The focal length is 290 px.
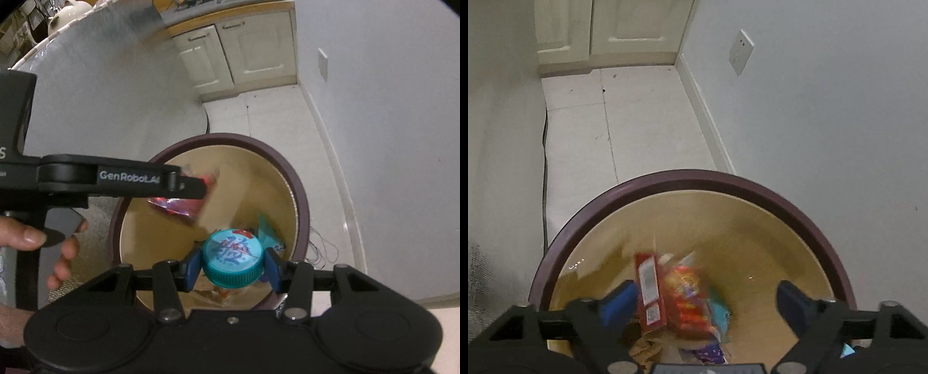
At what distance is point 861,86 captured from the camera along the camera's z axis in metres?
0.397

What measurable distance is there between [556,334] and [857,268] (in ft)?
1.669

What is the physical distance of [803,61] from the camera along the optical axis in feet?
1.678

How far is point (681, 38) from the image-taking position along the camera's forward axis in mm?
997

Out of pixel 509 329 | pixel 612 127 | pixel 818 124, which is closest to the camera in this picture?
pixel 509 329

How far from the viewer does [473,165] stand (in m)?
0.286

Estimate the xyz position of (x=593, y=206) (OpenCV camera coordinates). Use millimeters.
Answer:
(-71, 13, 186)

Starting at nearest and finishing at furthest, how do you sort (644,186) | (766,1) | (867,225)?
(644,186) < (867,225) < (766,1)

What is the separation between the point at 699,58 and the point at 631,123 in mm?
325

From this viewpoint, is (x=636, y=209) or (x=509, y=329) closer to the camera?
(x=509, y=329)

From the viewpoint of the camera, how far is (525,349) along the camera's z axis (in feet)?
0.185

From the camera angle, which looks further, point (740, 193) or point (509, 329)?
point (740, 193)

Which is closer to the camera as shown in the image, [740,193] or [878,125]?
[740,193]

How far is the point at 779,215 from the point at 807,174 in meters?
0.350

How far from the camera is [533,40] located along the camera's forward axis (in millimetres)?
628

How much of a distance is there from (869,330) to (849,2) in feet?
1.699

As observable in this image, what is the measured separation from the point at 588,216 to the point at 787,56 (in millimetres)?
545

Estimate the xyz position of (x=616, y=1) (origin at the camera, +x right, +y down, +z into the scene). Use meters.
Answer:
(-0.266, -0.616, 0.767)

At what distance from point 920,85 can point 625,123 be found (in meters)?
0.813

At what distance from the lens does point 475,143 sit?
11.46 inches

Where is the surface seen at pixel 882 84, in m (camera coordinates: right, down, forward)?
(0.283, -0.170, 0.358)

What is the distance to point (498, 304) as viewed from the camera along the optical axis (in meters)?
0.295

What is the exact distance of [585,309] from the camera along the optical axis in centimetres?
9.3
